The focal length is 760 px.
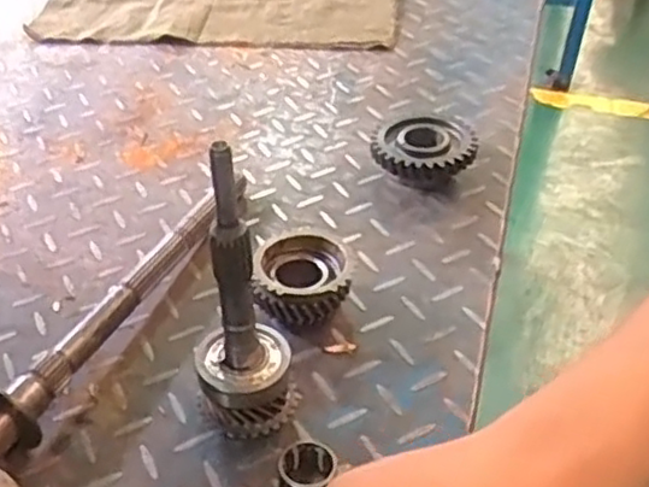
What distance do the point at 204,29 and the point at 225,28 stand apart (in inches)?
0.93

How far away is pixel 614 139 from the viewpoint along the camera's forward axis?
6.084 feet

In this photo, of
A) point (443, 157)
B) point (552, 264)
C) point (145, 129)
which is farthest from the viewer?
point (552, 264)

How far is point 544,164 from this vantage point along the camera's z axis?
5.908ft

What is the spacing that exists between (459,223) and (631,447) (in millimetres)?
313

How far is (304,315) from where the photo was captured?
0.47 m

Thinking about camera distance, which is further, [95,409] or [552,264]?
[552,264]

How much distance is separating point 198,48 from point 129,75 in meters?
0.08

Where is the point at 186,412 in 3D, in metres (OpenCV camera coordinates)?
(-0.081, 0.099, 0.434)

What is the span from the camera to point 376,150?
60.9 cm

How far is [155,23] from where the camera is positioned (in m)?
0.84

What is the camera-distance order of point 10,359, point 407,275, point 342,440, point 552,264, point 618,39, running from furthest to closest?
point 618,39
point 552,264
point 407,275
point 10,359
point 342,440

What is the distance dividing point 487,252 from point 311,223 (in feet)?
0.42

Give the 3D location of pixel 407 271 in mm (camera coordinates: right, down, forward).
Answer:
(56, 20, 534)

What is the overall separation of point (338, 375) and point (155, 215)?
0.21 metres

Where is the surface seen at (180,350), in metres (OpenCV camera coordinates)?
(-0.092, 0.068, 0.475)

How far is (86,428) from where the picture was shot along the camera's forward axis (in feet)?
1.39

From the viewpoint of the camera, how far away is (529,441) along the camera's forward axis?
284mm

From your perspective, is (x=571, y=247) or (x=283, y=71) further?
(x=571, y=247)

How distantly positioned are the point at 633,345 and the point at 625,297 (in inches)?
48.10

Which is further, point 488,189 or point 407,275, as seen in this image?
point 488,189

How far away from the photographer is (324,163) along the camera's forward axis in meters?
0.64

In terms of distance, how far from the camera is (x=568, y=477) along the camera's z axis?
267 mm
